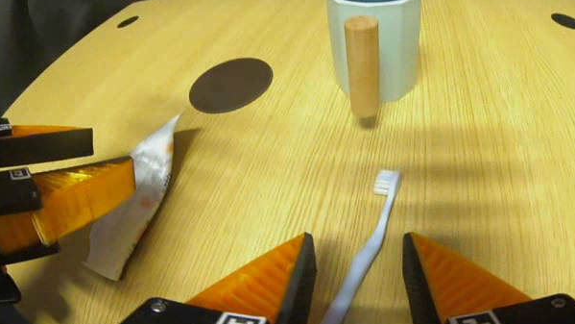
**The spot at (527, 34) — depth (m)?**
0.258 m

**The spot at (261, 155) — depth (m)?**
0.243 m

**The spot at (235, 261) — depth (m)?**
0.193 m

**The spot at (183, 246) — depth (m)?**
0.208 m

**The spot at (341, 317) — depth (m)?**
0.152 m

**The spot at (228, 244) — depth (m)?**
0.202 m

